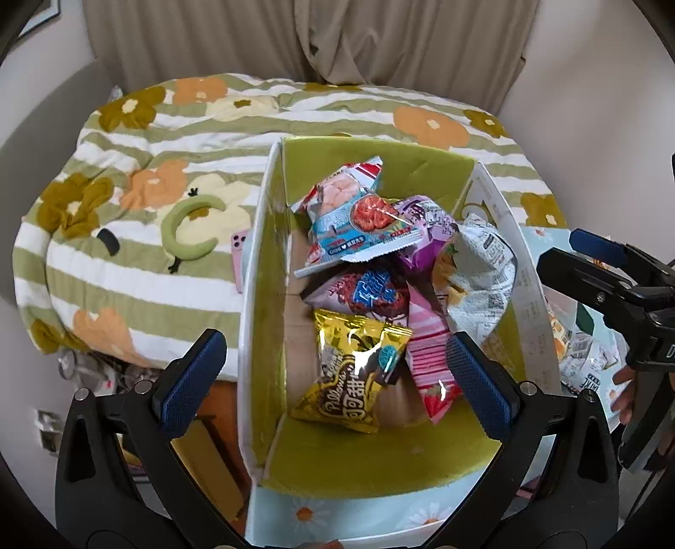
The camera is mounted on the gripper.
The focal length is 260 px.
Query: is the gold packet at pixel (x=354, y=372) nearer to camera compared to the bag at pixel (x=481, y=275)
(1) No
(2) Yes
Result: 1
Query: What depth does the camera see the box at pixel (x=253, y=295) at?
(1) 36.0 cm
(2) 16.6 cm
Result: 2
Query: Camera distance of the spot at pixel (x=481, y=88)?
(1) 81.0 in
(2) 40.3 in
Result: 2
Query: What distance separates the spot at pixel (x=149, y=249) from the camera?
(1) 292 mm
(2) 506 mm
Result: 2
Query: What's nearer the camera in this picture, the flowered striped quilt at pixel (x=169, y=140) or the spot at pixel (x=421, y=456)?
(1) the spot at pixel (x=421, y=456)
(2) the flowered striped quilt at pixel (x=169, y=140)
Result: 1
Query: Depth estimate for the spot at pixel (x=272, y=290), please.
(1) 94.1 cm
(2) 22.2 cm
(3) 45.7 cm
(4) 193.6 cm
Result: 2
